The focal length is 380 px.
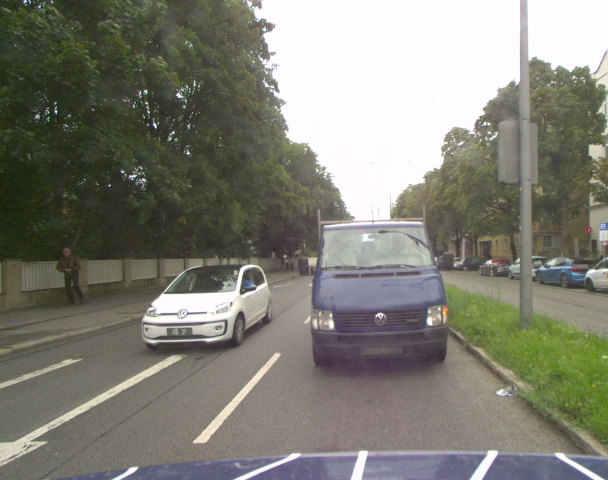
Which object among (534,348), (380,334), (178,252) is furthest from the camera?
(178,252)

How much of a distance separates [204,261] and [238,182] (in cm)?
914

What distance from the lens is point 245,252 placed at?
114 ft

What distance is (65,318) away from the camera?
11.9 m

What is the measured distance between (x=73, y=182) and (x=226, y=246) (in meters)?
19.1

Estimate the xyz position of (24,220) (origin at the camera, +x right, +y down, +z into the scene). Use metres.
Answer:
(-8.04, -0.54, 12.91)

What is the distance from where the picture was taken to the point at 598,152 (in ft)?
94.4

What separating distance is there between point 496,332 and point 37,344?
30.1ft

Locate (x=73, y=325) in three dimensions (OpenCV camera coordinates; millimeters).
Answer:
(-5836, 2278, 11013)

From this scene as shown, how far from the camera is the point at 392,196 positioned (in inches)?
1402

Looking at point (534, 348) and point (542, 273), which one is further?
point (542, 273)

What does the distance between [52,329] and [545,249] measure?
44150 millimetres

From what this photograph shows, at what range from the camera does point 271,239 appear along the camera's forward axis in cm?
4786

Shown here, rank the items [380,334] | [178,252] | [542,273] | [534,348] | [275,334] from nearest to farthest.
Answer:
[380,334], [534,348], [275,334], [542,273], [178,252]

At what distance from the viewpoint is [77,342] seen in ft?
30.4

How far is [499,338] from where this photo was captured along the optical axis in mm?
5411

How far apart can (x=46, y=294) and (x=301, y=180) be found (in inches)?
1252

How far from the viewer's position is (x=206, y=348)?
258 inches

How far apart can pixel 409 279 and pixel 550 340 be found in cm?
249

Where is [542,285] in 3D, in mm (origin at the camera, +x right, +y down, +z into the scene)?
(13213, 2463, 19202)

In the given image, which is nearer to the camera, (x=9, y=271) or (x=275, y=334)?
(x=275, y=334)

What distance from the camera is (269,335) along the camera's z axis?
8579 millimetres

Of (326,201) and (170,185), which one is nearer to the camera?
(170,185)
